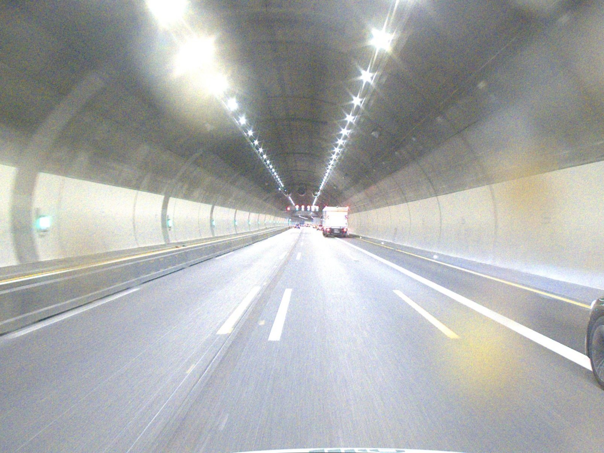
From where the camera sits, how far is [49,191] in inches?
886

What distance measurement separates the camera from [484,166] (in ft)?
76.9

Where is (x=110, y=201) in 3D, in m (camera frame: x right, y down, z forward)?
(-9.09, -1.13, 29.36)

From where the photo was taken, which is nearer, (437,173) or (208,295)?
(208,295)

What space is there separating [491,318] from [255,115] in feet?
97.5

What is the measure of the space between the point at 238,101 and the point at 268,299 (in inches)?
874

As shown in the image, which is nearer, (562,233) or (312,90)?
(562,233)

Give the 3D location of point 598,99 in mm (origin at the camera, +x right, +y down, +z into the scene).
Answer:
(6625, -2721, 13392)

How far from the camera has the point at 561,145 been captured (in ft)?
53.4

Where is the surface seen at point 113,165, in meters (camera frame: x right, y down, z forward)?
(-8.56, -2.66, 27.95)

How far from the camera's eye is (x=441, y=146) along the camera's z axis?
27.3 m

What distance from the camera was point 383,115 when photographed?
30.7m

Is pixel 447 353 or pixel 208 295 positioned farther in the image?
pixel 208 295

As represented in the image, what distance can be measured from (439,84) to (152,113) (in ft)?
42.6

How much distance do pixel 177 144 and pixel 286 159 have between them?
31.6m

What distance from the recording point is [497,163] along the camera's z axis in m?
21.8

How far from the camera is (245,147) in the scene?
48723mm

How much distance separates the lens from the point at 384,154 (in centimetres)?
3972

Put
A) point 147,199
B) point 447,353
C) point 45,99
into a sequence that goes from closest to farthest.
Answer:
point 447,353
point 45,99
point 147,199

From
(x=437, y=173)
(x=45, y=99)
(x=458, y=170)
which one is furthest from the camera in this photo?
(x=437, y=173)

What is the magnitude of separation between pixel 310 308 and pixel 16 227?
1333 centimetres

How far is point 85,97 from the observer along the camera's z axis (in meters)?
20.9

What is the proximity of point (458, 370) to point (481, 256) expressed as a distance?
63.7 feet
